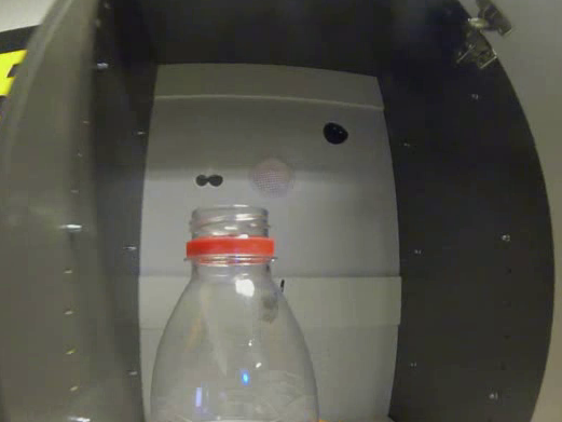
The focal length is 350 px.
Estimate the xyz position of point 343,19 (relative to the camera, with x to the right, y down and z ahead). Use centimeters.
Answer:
(8.8, -27.7, 37.3)

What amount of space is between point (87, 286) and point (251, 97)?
1.260 ft

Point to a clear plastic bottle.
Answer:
(235, 377)

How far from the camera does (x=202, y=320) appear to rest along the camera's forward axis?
9.5cm

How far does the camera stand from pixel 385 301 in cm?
44.0

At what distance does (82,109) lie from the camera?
8.97 inches

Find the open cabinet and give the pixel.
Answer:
(473, 301)

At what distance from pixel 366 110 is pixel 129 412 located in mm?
581

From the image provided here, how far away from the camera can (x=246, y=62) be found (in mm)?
509

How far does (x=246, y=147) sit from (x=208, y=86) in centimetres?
13.3

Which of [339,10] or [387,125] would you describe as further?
[387,125]

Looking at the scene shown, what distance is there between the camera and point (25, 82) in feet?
0.479

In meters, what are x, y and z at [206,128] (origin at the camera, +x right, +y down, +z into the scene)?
(-0.100, -0.134, 0.468)

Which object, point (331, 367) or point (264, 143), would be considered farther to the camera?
point (264, 143)

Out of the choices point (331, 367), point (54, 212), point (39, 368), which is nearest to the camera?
point (39, 368)

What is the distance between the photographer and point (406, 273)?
441 millimetres

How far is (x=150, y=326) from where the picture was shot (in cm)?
38.3

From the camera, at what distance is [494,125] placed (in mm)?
272

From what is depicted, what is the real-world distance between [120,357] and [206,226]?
0.930ft
